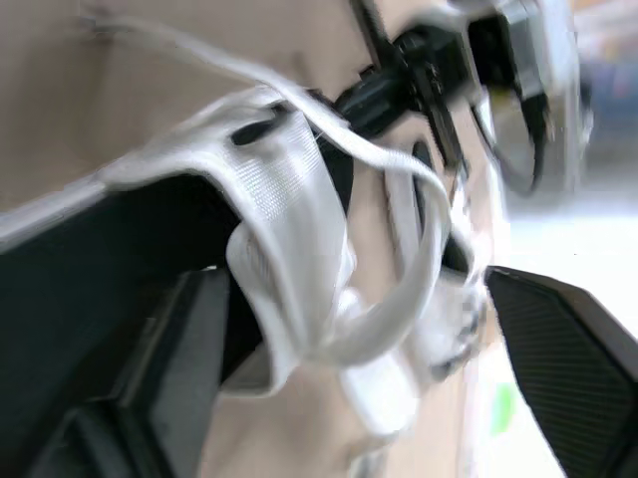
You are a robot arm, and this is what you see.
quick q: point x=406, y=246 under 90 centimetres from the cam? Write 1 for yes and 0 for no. 1
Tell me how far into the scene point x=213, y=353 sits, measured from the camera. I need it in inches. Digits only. 3.4
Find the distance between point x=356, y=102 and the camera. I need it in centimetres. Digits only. 20.1
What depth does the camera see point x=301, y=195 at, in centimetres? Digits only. 13.5
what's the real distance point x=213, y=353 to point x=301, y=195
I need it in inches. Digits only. 2.6
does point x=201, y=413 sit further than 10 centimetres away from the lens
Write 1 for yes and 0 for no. 0
